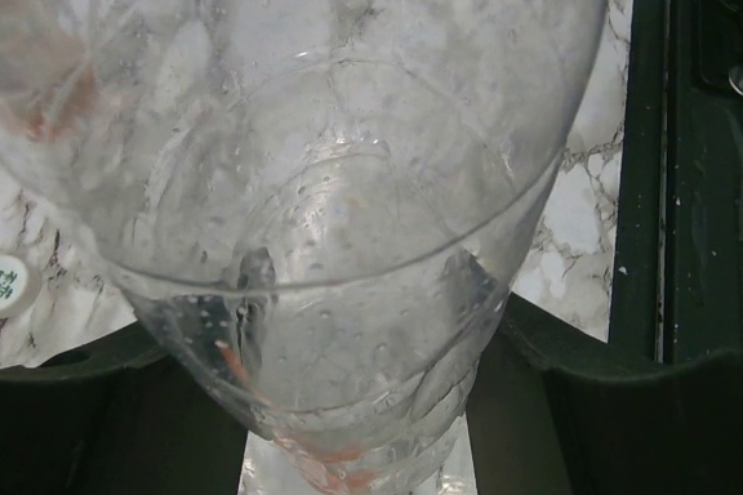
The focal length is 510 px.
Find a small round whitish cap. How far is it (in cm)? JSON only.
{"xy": [0, 285], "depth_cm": 24.4}
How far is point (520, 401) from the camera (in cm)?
7.5
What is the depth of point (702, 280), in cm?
30.2
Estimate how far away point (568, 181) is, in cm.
31.7
